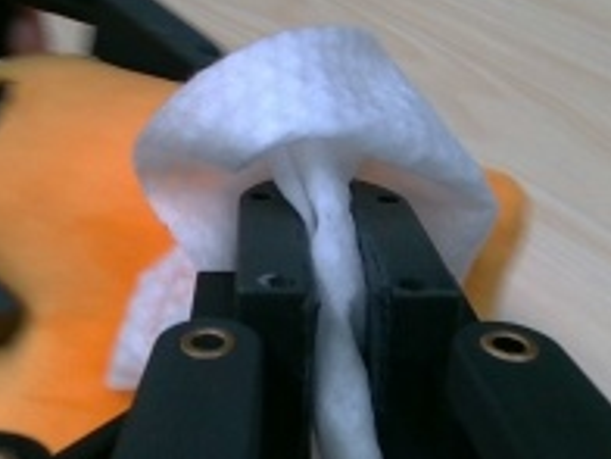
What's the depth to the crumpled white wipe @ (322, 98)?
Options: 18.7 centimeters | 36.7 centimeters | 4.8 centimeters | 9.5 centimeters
9.5 centimeters
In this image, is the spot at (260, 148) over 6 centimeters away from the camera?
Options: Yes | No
Yes
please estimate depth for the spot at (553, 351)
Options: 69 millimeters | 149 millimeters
69 millimeters
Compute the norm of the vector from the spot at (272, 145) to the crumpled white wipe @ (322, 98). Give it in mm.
10 millimeters.
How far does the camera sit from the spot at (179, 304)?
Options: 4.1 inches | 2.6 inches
4.1 inches
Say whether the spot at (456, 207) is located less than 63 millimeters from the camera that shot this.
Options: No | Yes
No
